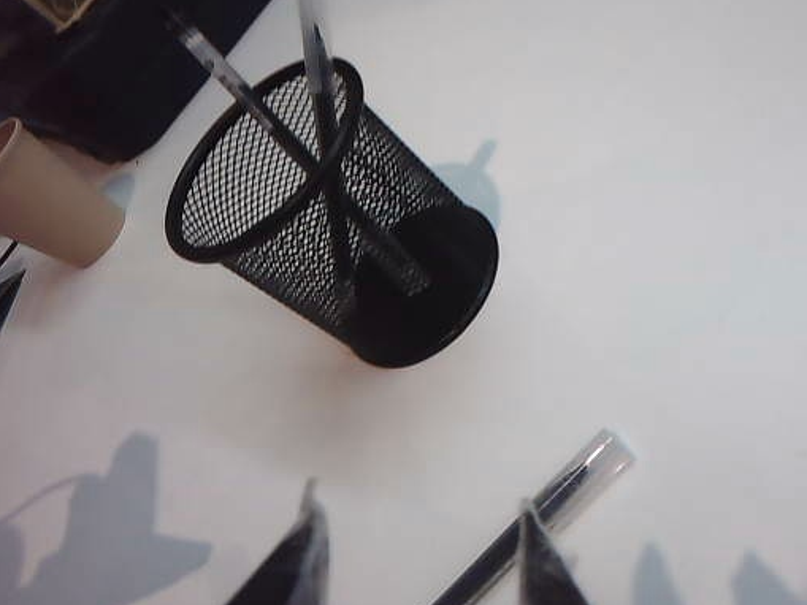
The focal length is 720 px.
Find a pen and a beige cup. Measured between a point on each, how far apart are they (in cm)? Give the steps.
Pen: at (560, 506), depth: about 22.7 cm
Beige cup: at (42, 198), depth: about 47.7 cm
Offset in the image plane: about 33.5 cm
Depth offset = 47.7 - 22.7 = 25.0 cm
Straight-line distance = sqrt(offset in the image plane^2 + depth offset^2) = sqrt(33.5^2 + 25.0^2) = 41.8 cm
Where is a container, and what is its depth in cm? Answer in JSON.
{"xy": [327, 222], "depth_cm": 24.1}
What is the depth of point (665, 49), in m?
0.32
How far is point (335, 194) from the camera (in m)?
0.24
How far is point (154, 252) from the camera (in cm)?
47.8
